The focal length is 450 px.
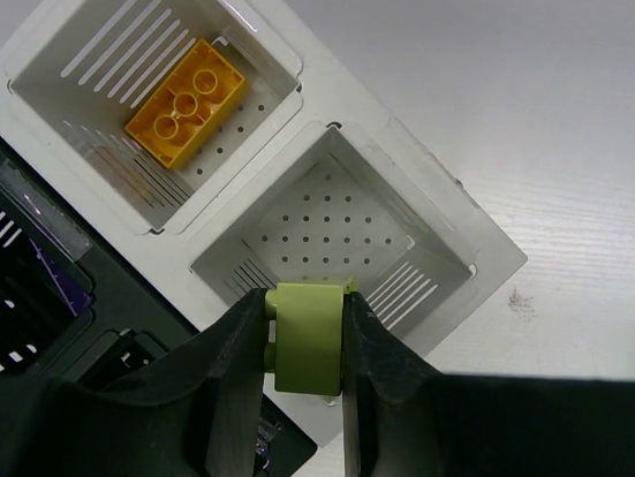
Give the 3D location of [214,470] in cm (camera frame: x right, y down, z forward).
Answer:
(-1.7, 3.8, 7.3)

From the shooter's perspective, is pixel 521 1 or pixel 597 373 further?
pixel 597 373

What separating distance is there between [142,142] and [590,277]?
11.25 inches

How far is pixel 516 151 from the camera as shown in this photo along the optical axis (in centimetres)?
28.3

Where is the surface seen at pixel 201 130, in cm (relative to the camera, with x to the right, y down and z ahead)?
(-6.3, -5.9, 24.7)

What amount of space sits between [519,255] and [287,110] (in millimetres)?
98

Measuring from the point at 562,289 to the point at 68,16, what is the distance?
30.1 centimetres

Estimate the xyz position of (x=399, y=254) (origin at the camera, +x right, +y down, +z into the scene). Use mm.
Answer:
(48, 9, 267)

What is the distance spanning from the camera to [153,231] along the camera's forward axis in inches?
6.43

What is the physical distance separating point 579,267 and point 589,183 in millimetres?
54

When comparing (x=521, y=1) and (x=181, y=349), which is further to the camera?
(x=521, y=1)

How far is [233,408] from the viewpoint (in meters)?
0.088

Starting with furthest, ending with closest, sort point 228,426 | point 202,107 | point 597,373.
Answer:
point 597,373 → point 202,107 → point 228,426

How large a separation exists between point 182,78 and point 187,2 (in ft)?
0.149

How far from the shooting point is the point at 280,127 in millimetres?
159

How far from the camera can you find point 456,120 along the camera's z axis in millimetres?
282

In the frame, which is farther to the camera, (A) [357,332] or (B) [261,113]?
(B) [261,113]

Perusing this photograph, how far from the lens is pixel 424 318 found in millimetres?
165

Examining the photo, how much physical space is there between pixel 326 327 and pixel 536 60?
0.243 metres

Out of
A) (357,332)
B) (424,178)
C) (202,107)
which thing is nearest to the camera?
(357,332)

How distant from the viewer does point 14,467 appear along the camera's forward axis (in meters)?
0.031

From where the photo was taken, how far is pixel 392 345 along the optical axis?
96mm

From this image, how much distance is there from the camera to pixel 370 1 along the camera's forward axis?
277mm
